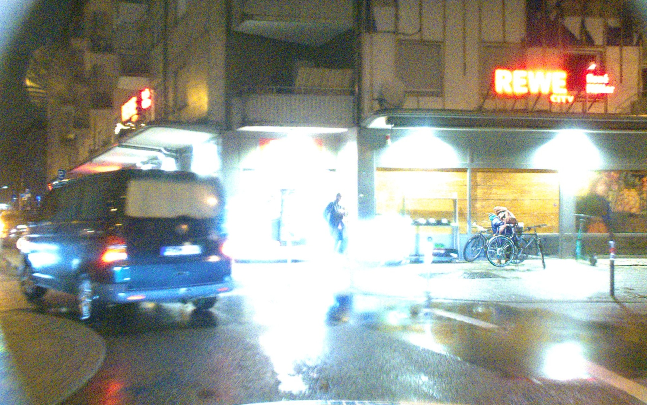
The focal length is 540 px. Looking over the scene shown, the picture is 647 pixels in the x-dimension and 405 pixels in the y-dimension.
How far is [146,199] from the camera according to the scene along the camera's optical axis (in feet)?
22.4

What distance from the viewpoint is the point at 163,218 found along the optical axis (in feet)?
22.3

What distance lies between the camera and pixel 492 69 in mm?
15390

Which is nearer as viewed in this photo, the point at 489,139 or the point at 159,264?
the point at 159,264

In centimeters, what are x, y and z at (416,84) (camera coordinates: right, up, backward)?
(244, 304, -1510)

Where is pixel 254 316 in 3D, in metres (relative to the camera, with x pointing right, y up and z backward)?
(-2.06, -3.11, -15.20)

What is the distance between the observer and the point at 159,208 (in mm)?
6820

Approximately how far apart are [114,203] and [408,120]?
8.20 meters

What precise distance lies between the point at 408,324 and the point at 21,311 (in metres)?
9.58

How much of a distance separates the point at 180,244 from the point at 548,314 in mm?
11868

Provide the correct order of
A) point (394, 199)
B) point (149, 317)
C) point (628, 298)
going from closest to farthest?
point (149, 317) < point (628, 298) < point (394, 199)

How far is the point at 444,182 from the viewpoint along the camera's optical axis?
14985mm

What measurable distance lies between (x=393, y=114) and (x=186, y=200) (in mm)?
7102

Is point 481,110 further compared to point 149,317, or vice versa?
point 481,110

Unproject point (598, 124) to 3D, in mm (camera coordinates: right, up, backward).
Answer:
(6770, 1791, -13667)

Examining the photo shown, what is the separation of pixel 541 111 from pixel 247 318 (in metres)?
9.26

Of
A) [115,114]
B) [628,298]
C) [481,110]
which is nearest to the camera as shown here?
[628,298]

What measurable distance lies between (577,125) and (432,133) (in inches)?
144

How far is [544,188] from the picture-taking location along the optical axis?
15.3 m

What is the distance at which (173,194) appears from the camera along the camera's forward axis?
703 centimetres

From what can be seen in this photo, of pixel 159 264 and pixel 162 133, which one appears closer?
pixel 159 264

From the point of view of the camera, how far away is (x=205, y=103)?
1540 cm

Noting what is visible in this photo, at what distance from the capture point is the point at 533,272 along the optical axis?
12.0 m
